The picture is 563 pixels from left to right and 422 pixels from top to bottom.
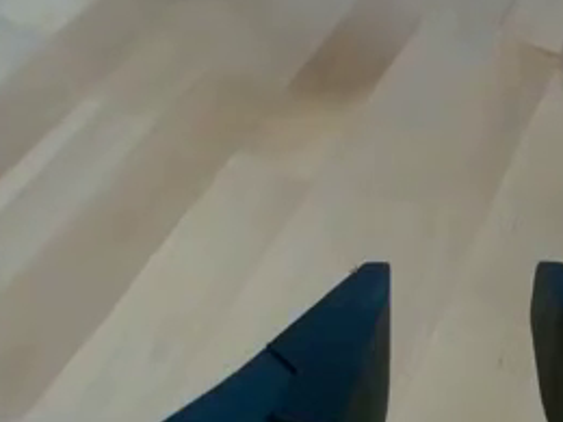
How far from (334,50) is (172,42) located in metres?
0.101

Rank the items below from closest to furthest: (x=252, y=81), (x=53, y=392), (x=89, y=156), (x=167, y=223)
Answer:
(x=53, y=392) → (x=167, y=223) → (x=89, y=156) → (x=252, y=81)

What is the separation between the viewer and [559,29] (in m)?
0.458

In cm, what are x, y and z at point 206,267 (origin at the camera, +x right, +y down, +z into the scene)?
(-3.5, 2.8, 36.0)

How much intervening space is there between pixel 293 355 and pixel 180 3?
428mm

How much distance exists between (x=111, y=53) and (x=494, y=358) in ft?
0.944

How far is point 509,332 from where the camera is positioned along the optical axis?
13.25 inches

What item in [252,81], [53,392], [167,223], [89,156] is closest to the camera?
[53,392]

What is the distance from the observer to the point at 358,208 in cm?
37.9

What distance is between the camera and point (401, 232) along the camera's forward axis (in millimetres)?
369

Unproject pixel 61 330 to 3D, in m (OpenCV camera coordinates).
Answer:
(-0.099, 0.054, 0.344)

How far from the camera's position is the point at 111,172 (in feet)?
1.292

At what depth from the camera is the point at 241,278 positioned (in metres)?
0.357

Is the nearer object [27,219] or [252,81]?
[27,219]

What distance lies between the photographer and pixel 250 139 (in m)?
0.405

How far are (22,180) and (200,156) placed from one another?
9.1 cm

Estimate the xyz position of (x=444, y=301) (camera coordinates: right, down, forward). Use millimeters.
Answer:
(83, 46, 347)

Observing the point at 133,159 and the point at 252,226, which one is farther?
the point at 133,159

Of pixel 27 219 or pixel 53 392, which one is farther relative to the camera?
pixel 27 219

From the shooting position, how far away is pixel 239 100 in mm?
422

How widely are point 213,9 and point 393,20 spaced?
0.118m

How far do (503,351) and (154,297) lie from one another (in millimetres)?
170

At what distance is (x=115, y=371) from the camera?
333 mm
